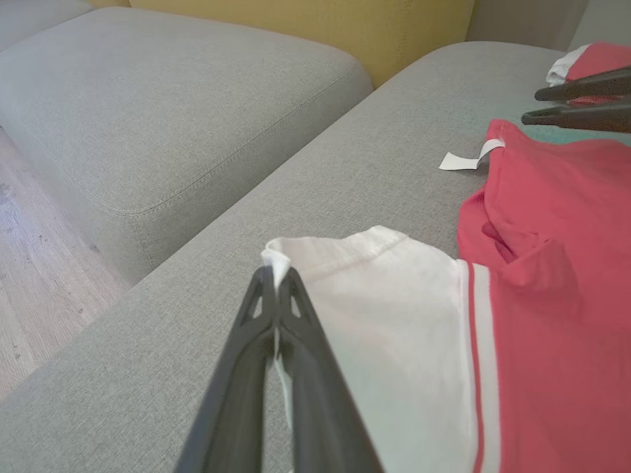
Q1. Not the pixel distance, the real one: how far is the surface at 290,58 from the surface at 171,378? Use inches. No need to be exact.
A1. 22

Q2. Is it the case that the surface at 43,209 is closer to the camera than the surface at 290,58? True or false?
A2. False

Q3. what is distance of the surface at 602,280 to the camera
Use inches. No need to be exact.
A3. 9

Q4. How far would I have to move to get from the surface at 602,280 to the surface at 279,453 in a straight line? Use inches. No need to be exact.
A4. 9

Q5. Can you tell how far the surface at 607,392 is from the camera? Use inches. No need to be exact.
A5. 7

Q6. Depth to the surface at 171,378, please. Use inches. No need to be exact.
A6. 8

